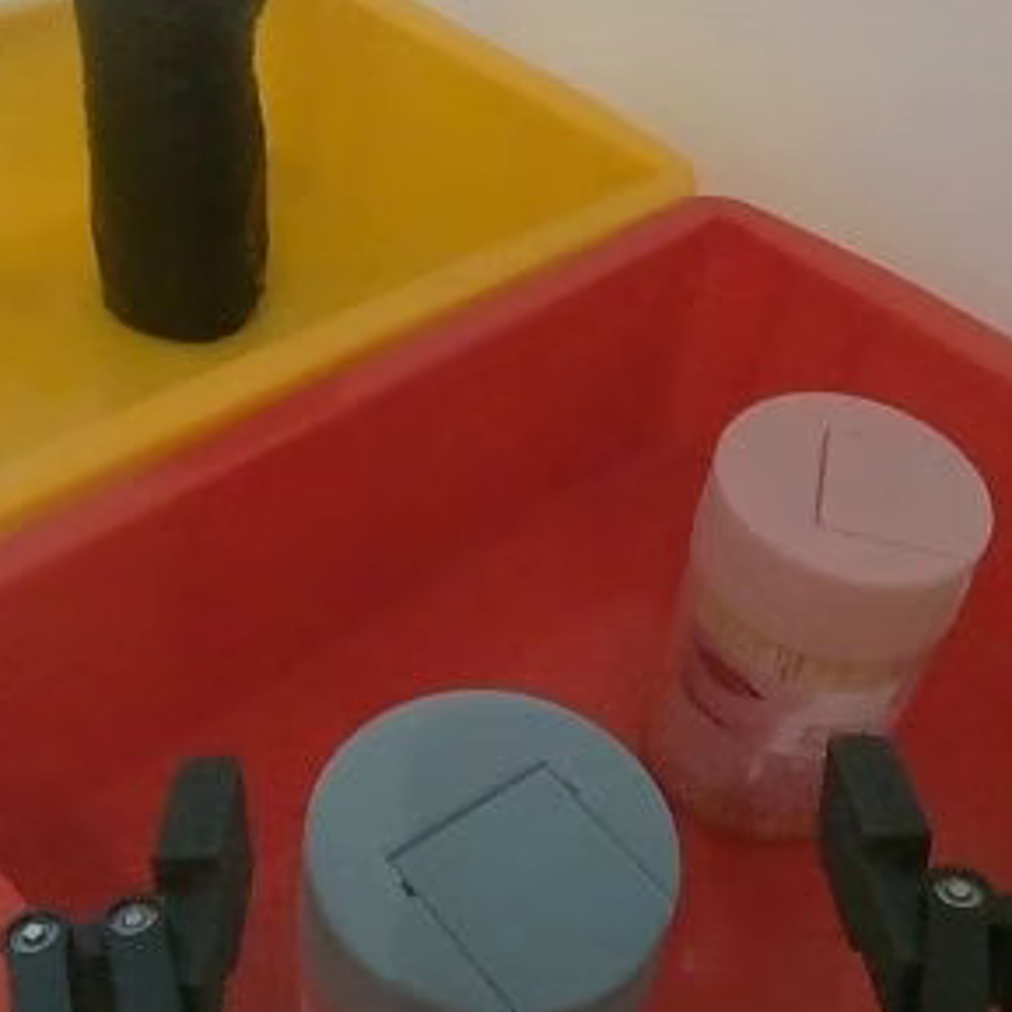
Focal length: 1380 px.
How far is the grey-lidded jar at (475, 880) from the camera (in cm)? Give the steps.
True size ≈ 4.9 cm
Edge pixels: (302, 880), (681, 880)
Size in the image = 681 - 302 = 379 px
Distance from the camera = focal length · true size / size in the image = 1380 · 4.9 / 379 = 17.8 cm
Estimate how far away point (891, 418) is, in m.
0.255
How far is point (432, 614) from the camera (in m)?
0.315
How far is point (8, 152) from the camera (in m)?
0.391
